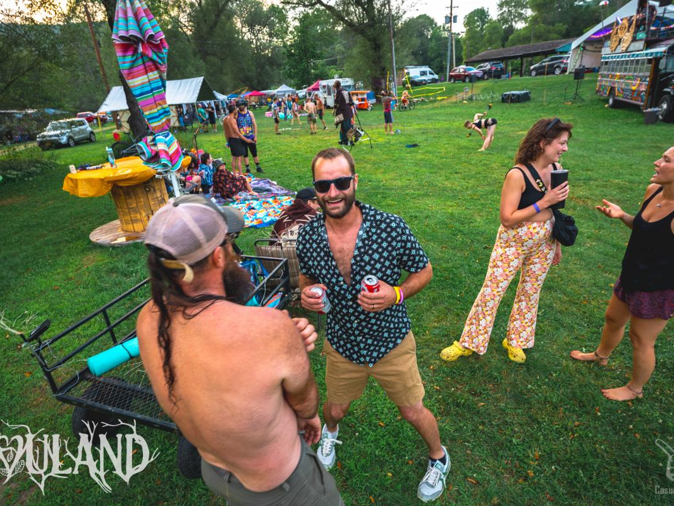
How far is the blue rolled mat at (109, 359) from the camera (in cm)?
273.2
